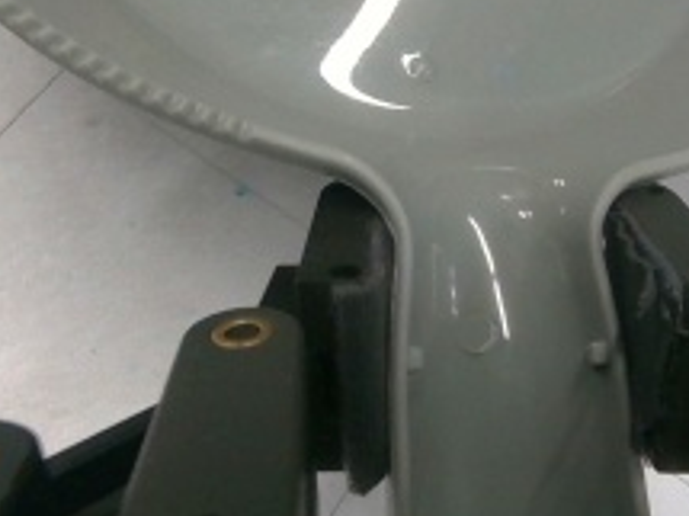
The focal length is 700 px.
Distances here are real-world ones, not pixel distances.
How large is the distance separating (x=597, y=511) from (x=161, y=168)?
0.343 ft

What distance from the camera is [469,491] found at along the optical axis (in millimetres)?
83

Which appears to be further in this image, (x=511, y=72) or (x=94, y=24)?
(x=511, y=72)

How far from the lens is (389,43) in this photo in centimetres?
12.5

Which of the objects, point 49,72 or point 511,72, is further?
point 49,72

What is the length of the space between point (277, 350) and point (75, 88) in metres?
0.10

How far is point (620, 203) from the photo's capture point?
93 mm

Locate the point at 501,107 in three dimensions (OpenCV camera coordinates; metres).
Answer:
(0.028, -0.027, 0.123)

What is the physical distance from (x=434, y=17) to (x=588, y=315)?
0.07m

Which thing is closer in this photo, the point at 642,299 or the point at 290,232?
the point at 642,299

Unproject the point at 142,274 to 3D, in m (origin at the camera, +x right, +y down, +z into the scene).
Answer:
(-0.037, 0.003, 0.138)

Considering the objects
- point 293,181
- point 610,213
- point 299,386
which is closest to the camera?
point 299,386

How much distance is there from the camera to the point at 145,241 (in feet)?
0.46

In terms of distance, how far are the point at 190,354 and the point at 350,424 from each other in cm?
2.1

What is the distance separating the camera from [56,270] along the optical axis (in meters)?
0.14

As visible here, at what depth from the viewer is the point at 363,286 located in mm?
80

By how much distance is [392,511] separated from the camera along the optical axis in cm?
8.6

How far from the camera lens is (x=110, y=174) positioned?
0.14m

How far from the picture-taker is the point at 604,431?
8.3 centimetres

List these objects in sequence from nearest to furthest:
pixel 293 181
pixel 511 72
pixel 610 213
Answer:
pixel 610 213 → pixel 511 72 → pixel 293 181

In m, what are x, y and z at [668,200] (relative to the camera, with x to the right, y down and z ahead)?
(0.046, -0.008, 0.094)

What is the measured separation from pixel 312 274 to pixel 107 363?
0.07m

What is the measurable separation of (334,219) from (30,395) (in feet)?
0.23
